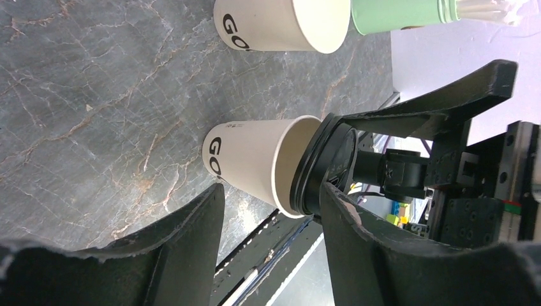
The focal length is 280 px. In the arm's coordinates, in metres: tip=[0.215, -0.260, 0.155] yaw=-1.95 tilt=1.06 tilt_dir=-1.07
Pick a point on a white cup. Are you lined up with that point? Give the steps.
White cup: at (261, 25)
Where the gripper would land if it went straight down: (149, 159)
Offset right in the image ≈ 0.071 m
Offset up in the image ≈ 0.113 m
Image right, in the arm's axes = (cos(yaw), sin(yaw)) = (cos(-1.95), sin(-1.95)) = (-0.370, -0.929)
Image up, in the arm's axes = (-sin(yaw), cos(yaw)) = (0.929, -0.370)
Move = offset right × image right + offset up × image up = 0.071 × (-0.370, -0.929) + 0.113 × (0.929, -0.370) = (0.079, -0.108) m
New position = tip + move = (0.215, -0.260) + (0.079, -0.108) = (0.294, -0.368) m
Length of the move = √(0.079² + (-0.108)²) = 0.134 m
Lined up (within 0.02 m)? 0.134 ≥ 0.02, so no
